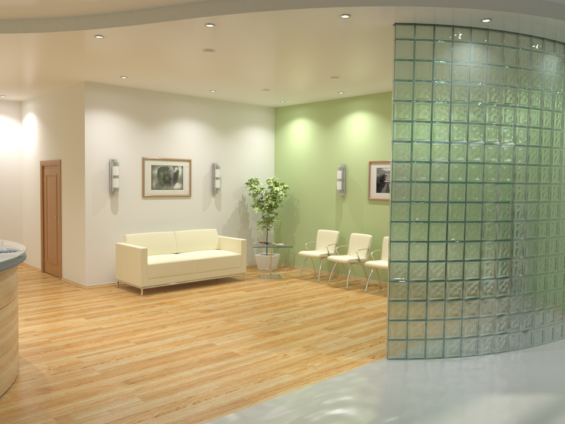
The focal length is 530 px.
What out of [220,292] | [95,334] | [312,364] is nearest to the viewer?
[312,364]

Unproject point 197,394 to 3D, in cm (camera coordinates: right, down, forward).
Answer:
(-72, 153, 442)

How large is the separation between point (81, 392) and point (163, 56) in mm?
4145

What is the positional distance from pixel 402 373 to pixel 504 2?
3537 mm

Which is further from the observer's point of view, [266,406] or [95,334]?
[95,334]

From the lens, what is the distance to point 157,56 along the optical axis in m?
6.61

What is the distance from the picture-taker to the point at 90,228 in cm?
854

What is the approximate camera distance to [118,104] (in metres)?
8.76

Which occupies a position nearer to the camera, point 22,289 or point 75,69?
point 75,69

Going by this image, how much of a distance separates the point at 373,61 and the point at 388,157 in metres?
2.56

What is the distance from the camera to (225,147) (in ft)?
33.8

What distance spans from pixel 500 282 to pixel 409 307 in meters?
1.06

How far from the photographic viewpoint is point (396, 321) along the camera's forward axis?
533cm

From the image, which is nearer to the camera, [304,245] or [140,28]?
[140,28]

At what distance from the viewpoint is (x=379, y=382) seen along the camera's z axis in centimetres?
474

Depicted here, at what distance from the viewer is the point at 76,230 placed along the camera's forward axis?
28.7 feet

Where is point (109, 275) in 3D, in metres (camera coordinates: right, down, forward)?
(-2.91, 1.06, 8.81)

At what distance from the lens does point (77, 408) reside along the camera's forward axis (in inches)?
161

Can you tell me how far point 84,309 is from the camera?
7.22 metres

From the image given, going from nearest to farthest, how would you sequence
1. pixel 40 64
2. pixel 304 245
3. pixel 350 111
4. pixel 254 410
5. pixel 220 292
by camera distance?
pixel 254 410
pixel 40 64
pixel 220 292
pixel 350 111
pixel 304 245

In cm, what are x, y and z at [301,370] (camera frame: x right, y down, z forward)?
(18, 151, 499)

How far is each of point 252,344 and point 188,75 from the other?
13.7 feet

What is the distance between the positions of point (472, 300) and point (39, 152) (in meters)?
8.26
